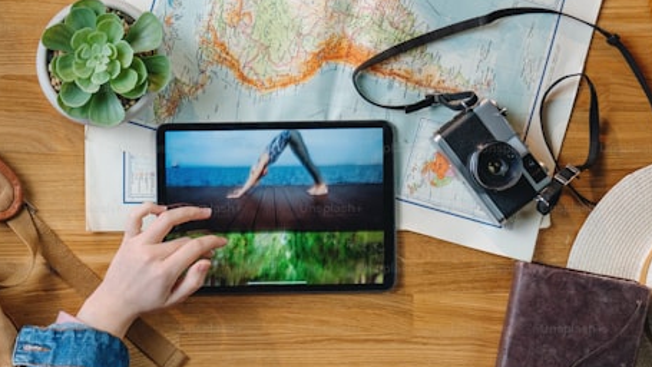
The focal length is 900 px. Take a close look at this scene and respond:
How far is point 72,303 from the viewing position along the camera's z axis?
4.08ft

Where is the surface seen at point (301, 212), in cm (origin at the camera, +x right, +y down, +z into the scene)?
(-4, 4, 127)

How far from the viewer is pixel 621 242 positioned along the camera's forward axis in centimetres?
135

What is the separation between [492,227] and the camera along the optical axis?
4.35 ft

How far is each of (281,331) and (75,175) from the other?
369 mm

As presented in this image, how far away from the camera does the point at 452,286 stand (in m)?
1.33

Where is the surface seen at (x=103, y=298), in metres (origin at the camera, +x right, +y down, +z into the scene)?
(-0.30, 0.16, 1.20)

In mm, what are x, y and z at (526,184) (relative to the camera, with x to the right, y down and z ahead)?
(274, 0, 1296)

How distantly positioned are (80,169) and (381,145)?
428 millimetres

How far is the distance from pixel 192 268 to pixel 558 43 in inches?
24.1

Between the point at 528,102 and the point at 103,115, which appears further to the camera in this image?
the point at 528,102

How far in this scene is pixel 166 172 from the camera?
1.25m

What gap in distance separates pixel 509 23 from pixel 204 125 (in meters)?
0.46

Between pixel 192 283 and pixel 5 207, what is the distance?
0.28 m

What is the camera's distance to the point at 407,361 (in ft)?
4.34

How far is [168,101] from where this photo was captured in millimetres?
1249

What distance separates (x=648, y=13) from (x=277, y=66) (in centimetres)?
53

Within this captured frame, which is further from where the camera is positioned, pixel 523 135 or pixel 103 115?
pixel 523 135

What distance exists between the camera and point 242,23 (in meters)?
1.26

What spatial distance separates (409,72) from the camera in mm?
1307
